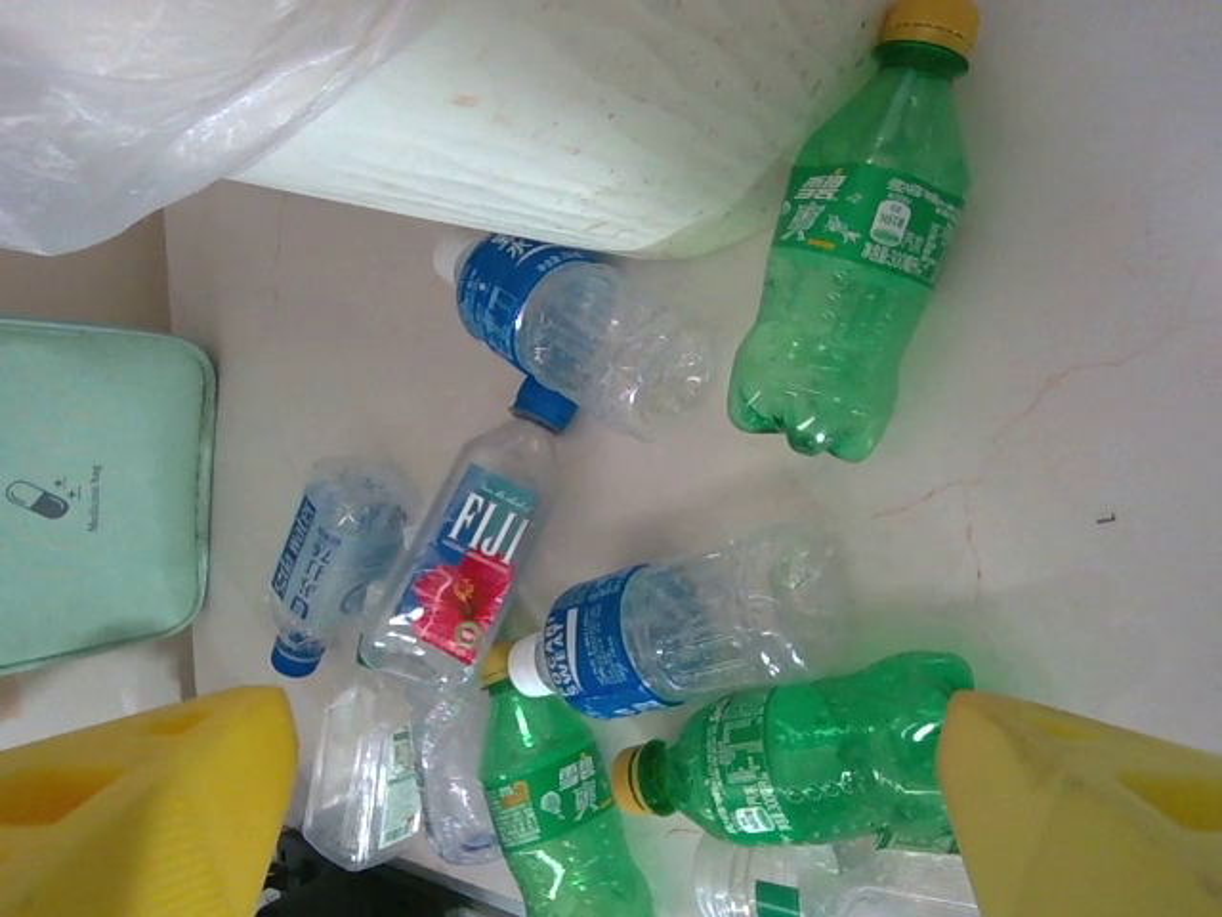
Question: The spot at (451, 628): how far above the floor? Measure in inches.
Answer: It's 2.9 inches up.

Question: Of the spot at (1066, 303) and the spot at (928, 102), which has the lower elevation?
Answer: It's the spot at (1066, 303).

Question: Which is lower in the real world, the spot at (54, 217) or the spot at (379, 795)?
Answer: It's the spot at (379, 795).

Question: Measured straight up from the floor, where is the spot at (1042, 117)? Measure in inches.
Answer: Its height is 0.0 inches.

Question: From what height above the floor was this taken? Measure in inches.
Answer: It's 12.1 inches up.

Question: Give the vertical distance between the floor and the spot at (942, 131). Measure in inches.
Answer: It's 1.4 inches up.

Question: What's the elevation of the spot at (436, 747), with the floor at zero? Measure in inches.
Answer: It's 1.9 inches up.

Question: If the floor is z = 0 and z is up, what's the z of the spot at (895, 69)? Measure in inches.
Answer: Its height is 1.5 inches.

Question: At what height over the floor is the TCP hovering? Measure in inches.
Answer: The drop is 9.2 inches.

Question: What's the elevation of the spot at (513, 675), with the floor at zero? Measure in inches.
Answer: Its height is 1.8 inches.

